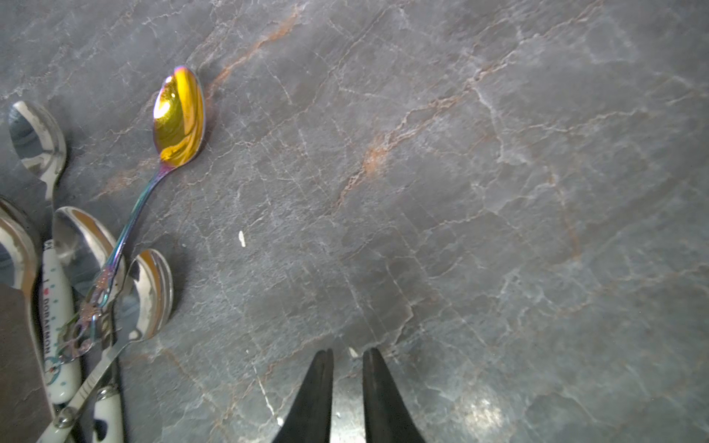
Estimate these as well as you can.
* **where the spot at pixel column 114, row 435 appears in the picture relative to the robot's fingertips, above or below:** below
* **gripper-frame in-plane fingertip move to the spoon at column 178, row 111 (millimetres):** left: 98 / up: 76
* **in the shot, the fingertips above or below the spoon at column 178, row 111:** below
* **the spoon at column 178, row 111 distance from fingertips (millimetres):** 153
